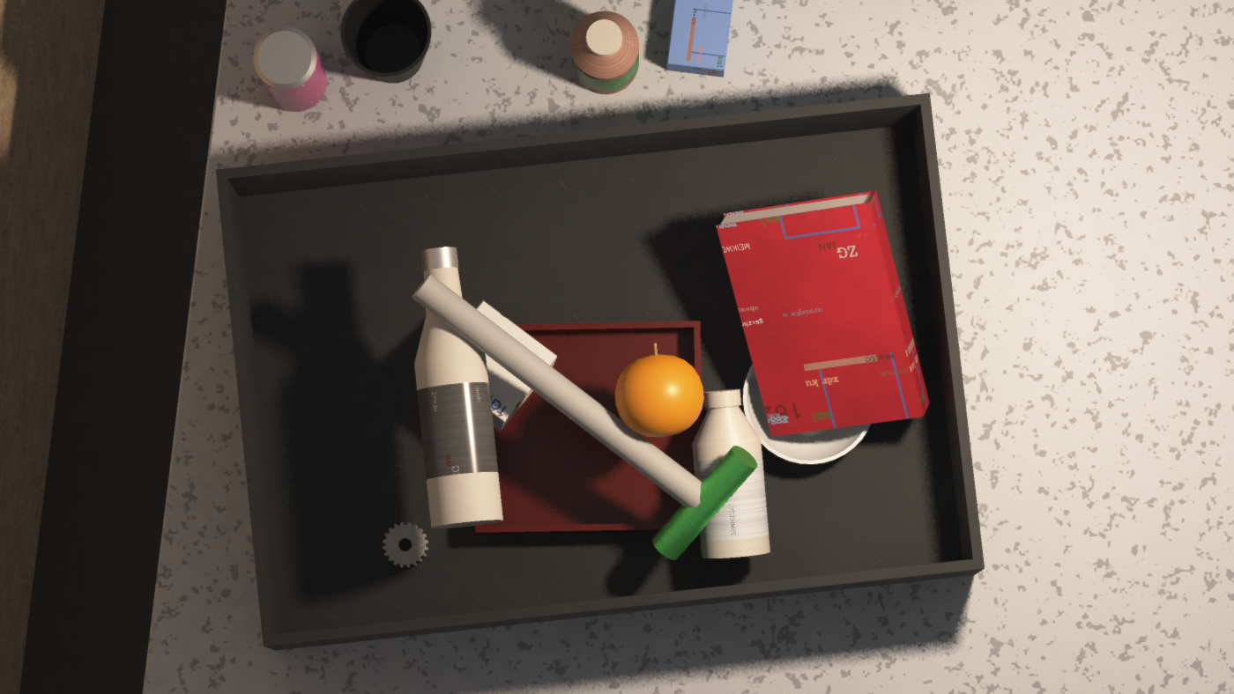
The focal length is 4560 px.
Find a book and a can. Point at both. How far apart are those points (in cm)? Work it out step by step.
Book: at (823, 313), depth ≈ 381.2 cm
Can: at (290, 69), depth ≈ 380.4 cm
Difference in the image plane ≈ 49.0 cm
Depth difference = 381.2 - 380.4 = 0.8 cm
Straight-line distance = √(difference in the image plane² + depth difference²) = √(49.0² + 0.8²) = 49.0 cm
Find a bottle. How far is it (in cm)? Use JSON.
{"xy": [748, 501], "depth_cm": 382.3}
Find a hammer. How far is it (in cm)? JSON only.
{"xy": [598, 422], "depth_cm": 378.7}
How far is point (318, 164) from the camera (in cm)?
381.0
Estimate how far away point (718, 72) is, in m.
3.91
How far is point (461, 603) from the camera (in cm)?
389.1
